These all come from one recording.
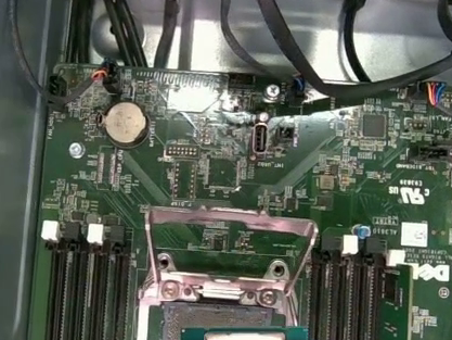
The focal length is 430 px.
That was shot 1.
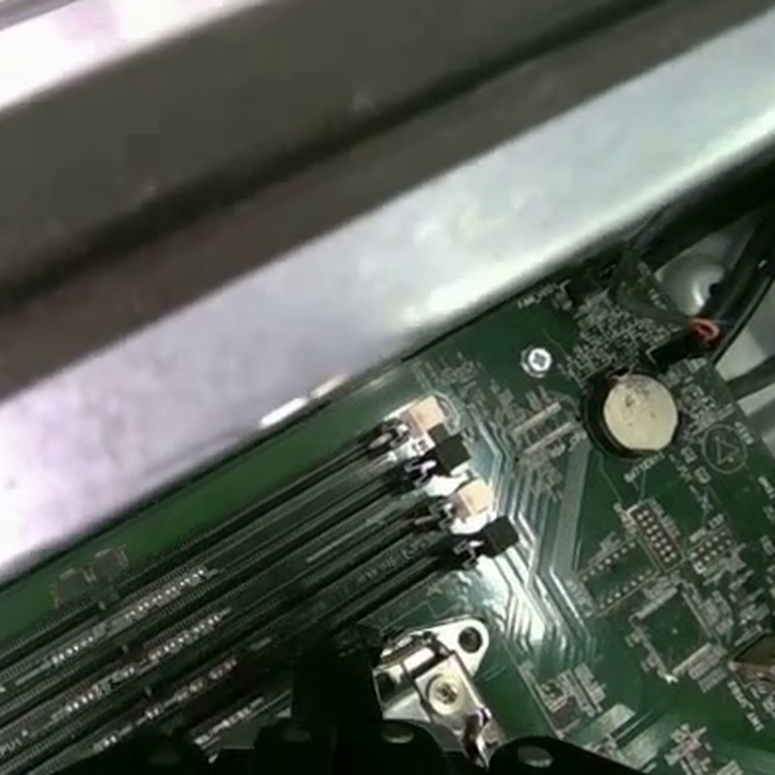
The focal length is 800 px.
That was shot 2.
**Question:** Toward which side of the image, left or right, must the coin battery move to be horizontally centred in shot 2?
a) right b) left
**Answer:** b

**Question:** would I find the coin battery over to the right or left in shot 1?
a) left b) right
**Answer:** a

